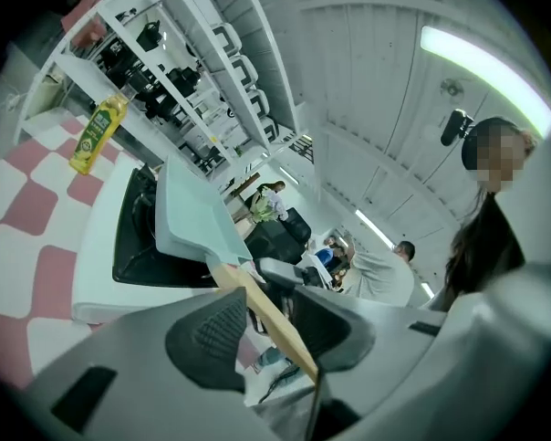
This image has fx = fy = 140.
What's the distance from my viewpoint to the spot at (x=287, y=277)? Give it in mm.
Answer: 168 millimetres
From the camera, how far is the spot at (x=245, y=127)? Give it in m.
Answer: 1.463 metres
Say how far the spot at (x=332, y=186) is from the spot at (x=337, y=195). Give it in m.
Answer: 0.325 metres
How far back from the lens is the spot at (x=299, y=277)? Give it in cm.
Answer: 18.7 centimetres
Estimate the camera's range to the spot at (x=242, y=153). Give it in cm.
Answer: 168.6 centimetres
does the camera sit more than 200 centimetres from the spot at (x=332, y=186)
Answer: Yes
